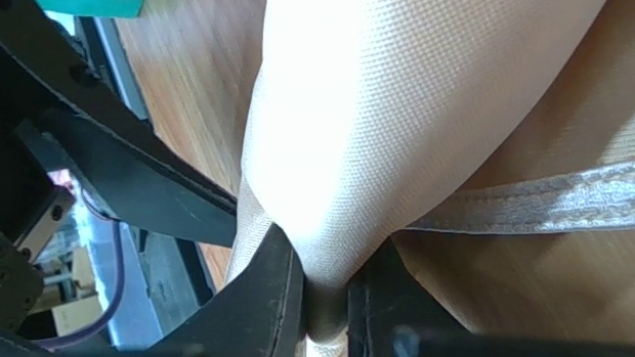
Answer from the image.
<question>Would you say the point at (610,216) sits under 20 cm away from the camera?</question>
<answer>yes</answer>
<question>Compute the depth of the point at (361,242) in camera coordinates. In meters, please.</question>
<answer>around 0.109 m</answer>
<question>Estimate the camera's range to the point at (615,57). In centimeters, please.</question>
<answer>around 8.6 cm</answer>
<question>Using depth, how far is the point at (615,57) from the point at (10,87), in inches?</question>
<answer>around 7.1 in</answer>
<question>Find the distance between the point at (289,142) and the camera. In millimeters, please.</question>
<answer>around 106 mm</answer>
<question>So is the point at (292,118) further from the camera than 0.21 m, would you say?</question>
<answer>no</answer>
